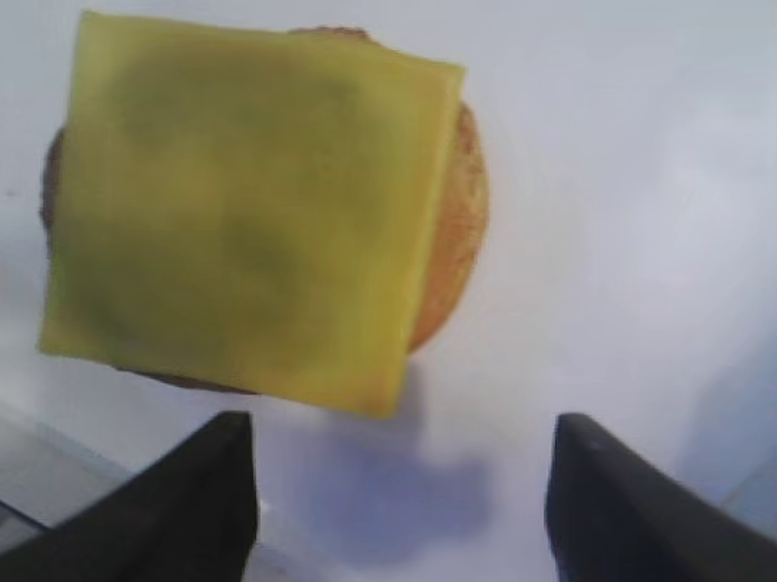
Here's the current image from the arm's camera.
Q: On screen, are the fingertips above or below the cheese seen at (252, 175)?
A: Below.
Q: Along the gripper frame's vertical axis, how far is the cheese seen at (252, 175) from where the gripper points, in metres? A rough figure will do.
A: 0.04 metres up.
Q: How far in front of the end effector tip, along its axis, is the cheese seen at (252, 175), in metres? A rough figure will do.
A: 0.06 metres.
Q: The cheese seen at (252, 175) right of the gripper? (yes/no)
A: No.
